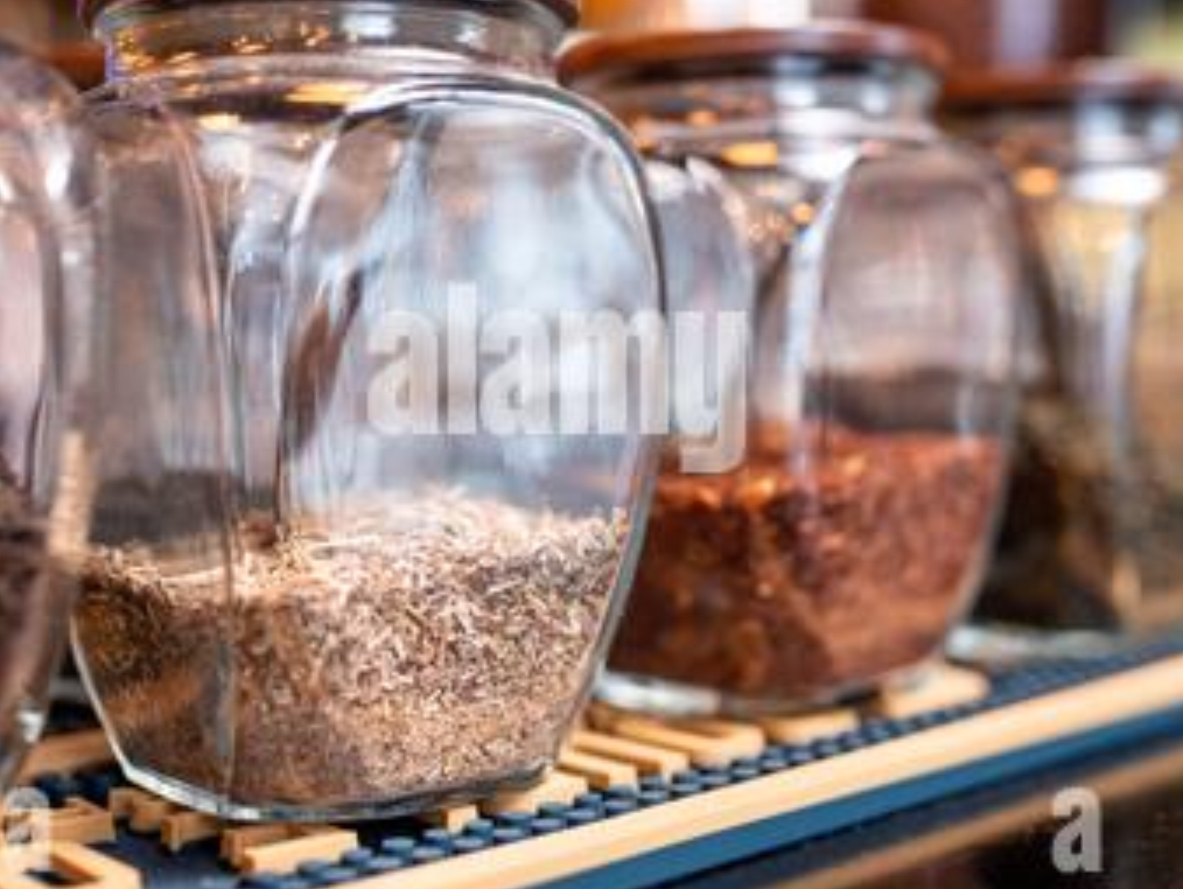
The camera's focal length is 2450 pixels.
- Estimate the camera's range to the tea inside jar at (x=358, y=652).
(A) 1.003 m
(B) 0.508 m
(C) 0.257 m
- (B) 0.508 m
- dist the glass jar at (x=362, y=379) to the surface at (x=295, y=124)?
(A) 0.057 m
(B) 0.115 m
- (A) 0.057 m
- I'm trying to figure out if the surface at (x=813, y=383) or the surface at (x=295, y=124) is closer to the camera. Which?
(A) the surface at (x=295, y=124)
(B) the surface at (x=813, y=383)
- (A) the surface at (x=295, y=124)
- Tell me which of the surface at (x=988, y=775) and the surface at (x=197, y=806) is more distant from the lens.
(A) the surface at (x=988, y=775)
(B) the surface at (x=197, y=806)
- (A) the surface at (x=988, y=775)
